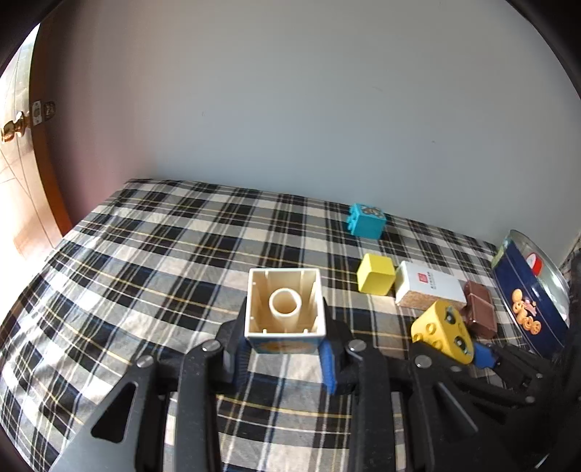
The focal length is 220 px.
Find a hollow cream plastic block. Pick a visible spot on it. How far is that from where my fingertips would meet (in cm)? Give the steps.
Where the fingertips would meet: pixel (284, 305), depth ≈ 13.1 cm
Hollow cream plastic block: pixel (285, 307), depth ≈ 10.6 cm
Ahead = object depth - fingertip depth = 10.6 - 13.1 = -2.5 cm
Right of the fingertips ≈ 0.1 cm
Down from the fingertips ≈ -0.6 cm
Total distance = √(ahead² + right² + down²) = √((-2.5)² + 0.1² + (-0.6)²) = 2.6 cm
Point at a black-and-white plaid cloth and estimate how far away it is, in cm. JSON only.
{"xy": [148, 276], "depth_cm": 17.9}
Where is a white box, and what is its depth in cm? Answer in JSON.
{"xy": [420, 285], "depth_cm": 17.5}
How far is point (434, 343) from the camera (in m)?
0.117
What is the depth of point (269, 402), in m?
0.115
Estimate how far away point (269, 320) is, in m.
0.104
